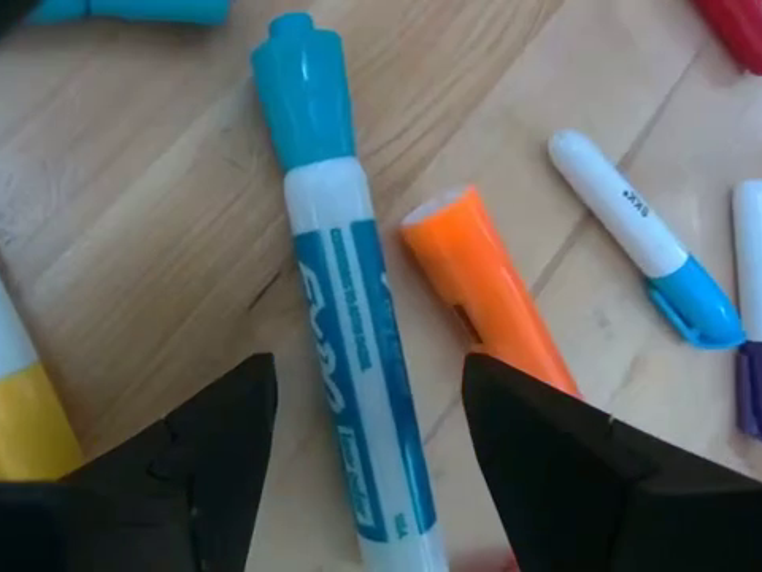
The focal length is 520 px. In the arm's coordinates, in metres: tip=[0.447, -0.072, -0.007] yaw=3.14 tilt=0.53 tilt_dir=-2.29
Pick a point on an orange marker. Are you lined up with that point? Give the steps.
Orange marker: at (481, 294)
Spot straight below the gripper: (373, 381)
Offset right in the image ≈ 0.022 m
Offset up in the image ≈ 0.019 m
Image right, in the arm's axes = (cos(yaw), sin(yaw)) = (cos(3.14), sin(3.14)) = (-1.000, 0.002)
Image up, in the arm's axes = (-sin(yaw), cos(yaw)) = (-0.002, -1.000)
Move = offset right × image right + offset up × image up = 0.022 × (-1.000, 0.002) + 0.019 × (-0.002, -1.000) = (-0.022, -0.019) m
Goal = tip + move = (0.447, -0.072) + (-0.022, -0.019) = (0.425, -0.091) m
Distance to move = √((-0.022)² + (-0.019)²) = 0.029 m
Lined up (within 0.02 m)? 0.029 ≥ 0.02, so no
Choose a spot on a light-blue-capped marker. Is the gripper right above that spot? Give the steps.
Light-blue-capped marker: at (346, 332)
Spot straight below the gripper: (373, 381)
Offset right in the image ≈ -0.011 m
Offset up in the image ≈ 0.011 m
Image right, in the arm's axes = (cos(yaw), sin(yaw)) = (cos(3.14), sin(3.14)) = (-1.000, 0.002)
Image up, in the arm's axes = (-sin(yaw), cos(yaw)) = (-0.002, -1.000)
Move = offset right × image right + offset up × image up = -0.011 × (-1.000, 0.002) + 0.011 × (-0.002, -1.000) = (0.011, -0.011) m
Goal = tip + move = (0.447, -0.072) + (0.011, -0.011) = (0.458, -0.083) m
Distance to move = √(0.011² + (-0.011)²) = 0.016 m
Lined up (within 0.02 m)? 0.016 < 0.02, so yes
